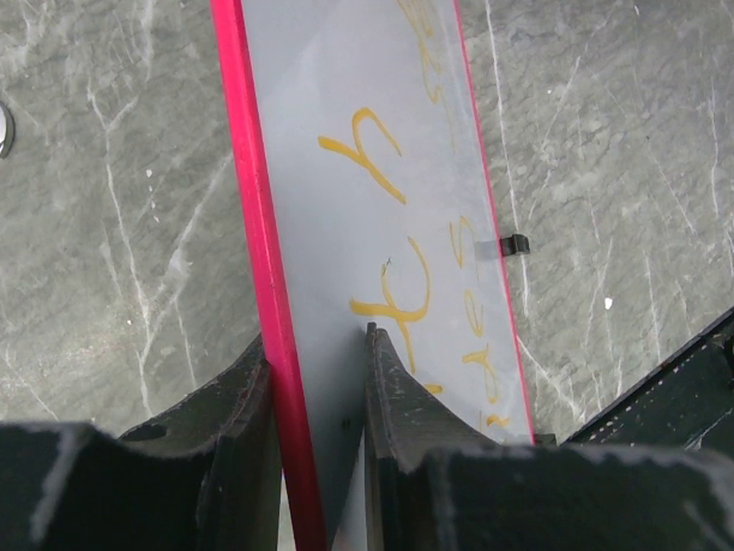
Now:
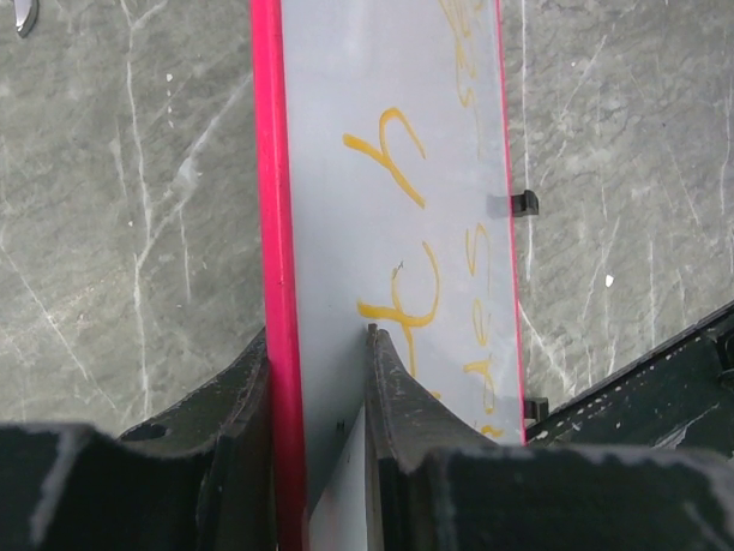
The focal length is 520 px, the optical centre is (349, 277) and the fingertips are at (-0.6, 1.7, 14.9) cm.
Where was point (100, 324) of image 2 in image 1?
[112, 424]
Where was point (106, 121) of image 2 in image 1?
[93, 226]
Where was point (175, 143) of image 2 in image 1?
[163, 237]
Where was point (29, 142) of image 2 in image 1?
[22, 258]
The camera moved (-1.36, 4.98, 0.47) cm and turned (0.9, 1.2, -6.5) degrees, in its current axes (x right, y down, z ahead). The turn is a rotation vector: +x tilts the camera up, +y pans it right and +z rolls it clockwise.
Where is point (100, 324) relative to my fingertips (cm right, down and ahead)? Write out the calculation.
Match in image 1: (112, 424)
Lens distortion: small
With the camera's turn undone = (112, 424) rotated by (-0.9, -1.2, 6.5) degrees = (82, 406)
Shift in y = 406 - 324 = 82 px
Pixels from centre = 406 - 277 = 129 px
Depth = (focal length × move down - pixels from centre × move ahead) / shift = (520 × 4.98 - 129 × 0.47) / 82 = (2589.6 - 60.63) / 82 = 2528.97 / 82 = 30.8 cm
Right of the camera ≈ -15.0 cm
Down from the camera ≈ 2.9 cm
From the fingertips = (right, down, depth) - fingertips = (-15.0, 2.9, 30.8) - (-0.6, 1.7, 14.9) = (-14.4, 1.2, 15.9) cm
Between the fingers? no
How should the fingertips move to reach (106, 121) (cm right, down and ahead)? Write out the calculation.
Match in image 1: (93, 226)
Lens distortion: small
With the camera's turn undone = (93, 226) rotated by (-0.9, -1.2, 6.5) degrees = (87, 204)
Shift in y = 204 - 121 = 83 px
Pixels from centre = 204 - 277 = -73 px
Depth = (focal length × move down - pixels from centre × move ahead) / shift = (520 × 4.98 - (-73) × 0.47) / 83 = (2589.6 - (-34.31)) / 83 = 2623.91 / 83 = 31.6 cm
Right of the camera ≈ -15.0 cm
Down from the camera ≈ -9.5 cm
From the fingertips = (right, down, depth) - fingertips = (-15.0, -9.5, 31.6) - (-0.6, 1.7, 14.9) = (-14.4, -11.2, 16.7) cm
Between the fingers? no
